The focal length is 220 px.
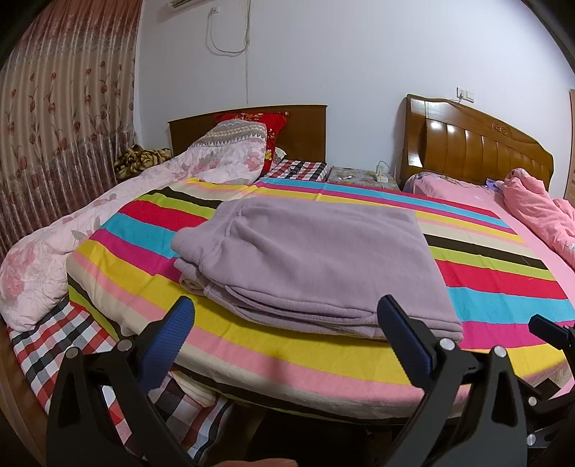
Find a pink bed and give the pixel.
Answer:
(531, 208)

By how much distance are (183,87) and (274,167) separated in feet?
4.316

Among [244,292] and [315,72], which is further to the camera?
[315,72]

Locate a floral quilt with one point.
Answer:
(72, 234)

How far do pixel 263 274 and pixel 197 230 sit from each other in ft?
0.382

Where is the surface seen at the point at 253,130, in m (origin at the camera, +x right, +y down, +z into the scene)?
(-0.214, -0.695, 1.314)

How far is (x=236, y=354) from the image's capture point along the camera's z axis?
18.9cm

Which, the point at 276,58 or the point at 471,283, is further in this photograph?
the point at 276,58

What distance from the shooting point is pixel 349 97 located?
1.381 m

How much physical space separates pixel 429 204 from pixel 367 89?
1298 millimetres

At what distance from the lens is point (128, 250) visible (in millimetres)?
344

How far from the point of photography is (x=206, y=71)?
1486 millimetres

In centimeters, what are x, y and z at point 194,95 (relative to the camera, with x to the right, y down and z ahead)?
(-84.2, -131.6, 161.8)

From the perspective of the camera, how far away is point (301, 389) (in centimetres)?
15.9

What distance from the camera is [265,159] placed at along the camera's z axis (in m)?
1.366

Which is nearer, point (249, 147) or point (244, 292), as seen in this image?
point (244, 292)

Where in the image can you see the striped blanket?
(503, 283)

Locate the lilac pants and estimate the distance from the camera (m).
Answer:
(316, 262), 0.230 m

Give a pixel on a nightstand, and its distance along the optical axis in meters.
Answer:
[359, 177], 1.427 meters

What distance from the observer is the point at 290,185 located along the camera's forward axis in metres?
0.621

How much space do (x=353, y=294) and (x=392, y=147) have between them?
5.466 feet

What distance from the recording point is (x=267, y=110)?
5.086 ft
